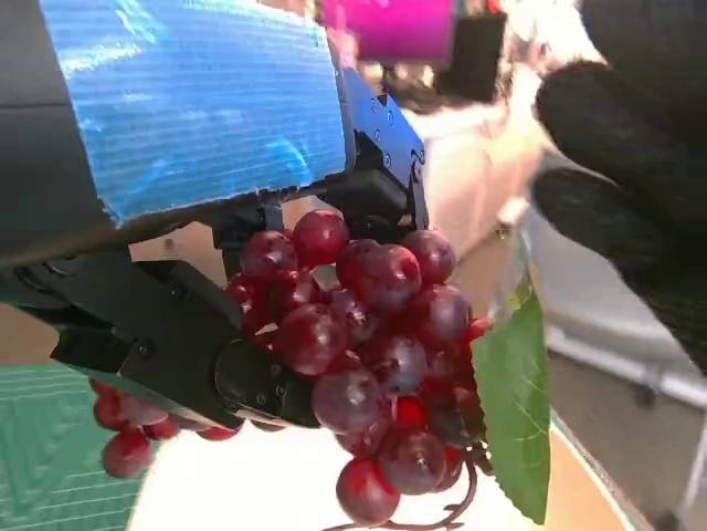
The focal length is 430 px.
depth to the plate at [255, 487] - 26.7 cm
sensor-to-spot at pixel [315, 488] distance - 27.2 cm
the spot at pixel [315, 479] camera distance - 27.8 cm
the spot at pixel [453, 128] z distance from camera - 177.8 cm
nearer to lens (the spot at pixel [280, 485] / the spot at pixel [456, 164]) - The spot at pixel [280, 485]
spatial distance the spot at pixel [238, 502] to the plate at [255, 487] - 1.4 cm
farther item, the spot at pixel [238, 502] vs the spot at pixel [464, 216] - The spot at pixel [464, 216]
